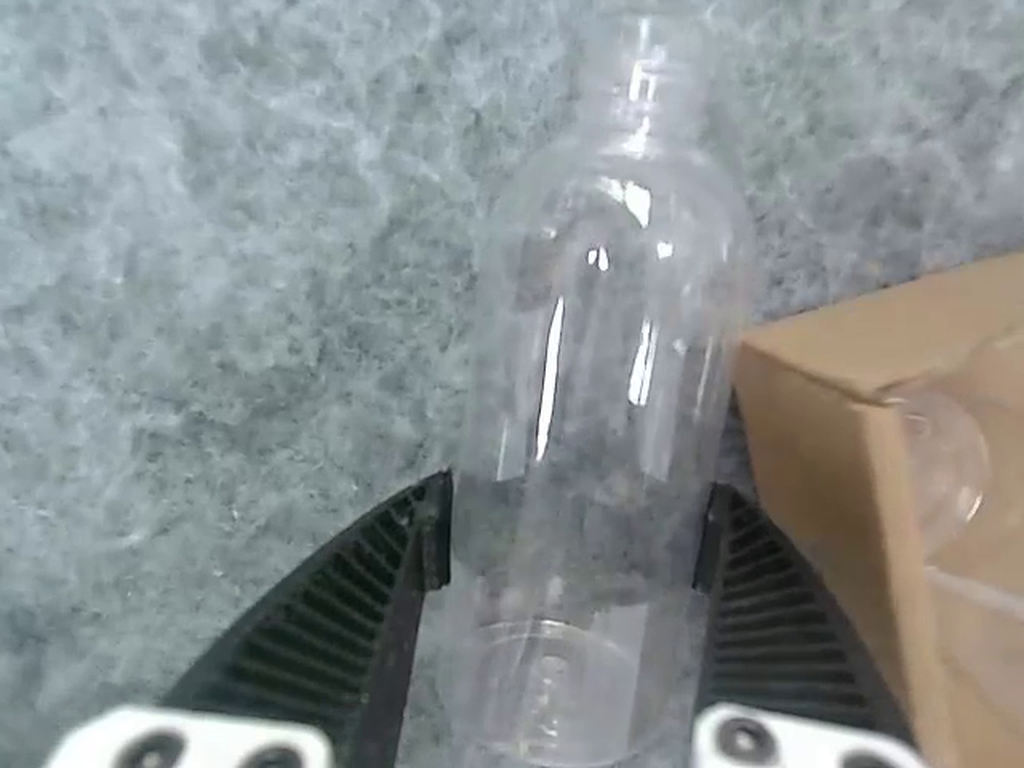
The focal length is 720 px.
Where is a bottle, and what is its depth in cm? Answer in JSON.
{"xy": [613, 292], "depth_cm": 12.3}
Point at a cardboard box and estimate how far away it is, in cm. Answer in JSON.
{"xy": [823, 375], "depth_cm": 10.2}
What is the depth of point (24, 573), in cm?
13.9
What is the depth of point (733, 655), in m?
0.091
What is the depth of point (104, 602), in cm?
14.1
